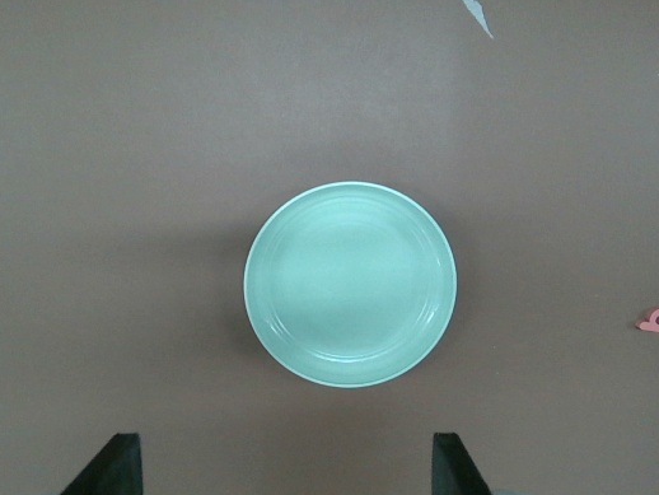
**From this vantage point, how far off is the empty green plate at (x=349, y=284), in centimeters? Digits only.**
47.8

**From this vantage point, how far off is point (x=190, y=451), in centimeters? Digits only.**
50.5

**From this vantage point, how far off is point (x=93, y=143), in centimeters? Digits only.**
44.7

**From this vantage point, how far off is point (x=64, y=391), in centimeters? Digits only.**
48.8

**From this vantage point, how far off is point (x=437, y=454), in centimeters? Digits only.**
14.9

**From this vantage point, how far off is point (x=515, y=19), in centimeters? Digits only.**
44.4

